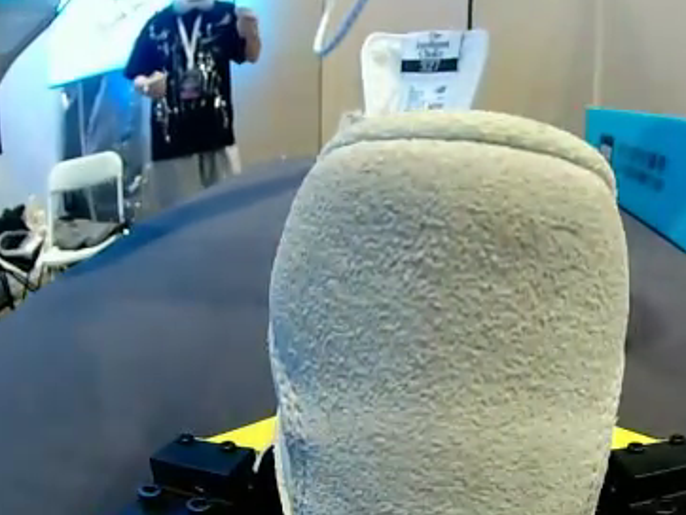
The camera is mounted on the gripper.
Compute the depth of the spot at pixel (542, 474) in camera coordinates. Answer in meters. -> 0.052 meters
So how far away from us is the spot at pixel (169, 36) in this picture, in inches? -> 48.3 inches
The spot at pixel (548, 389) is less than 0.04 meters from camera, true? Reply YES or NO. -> NO
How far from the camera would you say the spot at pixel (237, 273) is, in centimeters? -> 31.2 centimeters
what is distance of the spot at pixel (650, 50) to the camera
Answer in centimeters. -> 122.1 centimeters
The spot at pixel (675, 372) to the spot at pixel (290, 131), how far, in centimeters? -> 196.8 centimeters
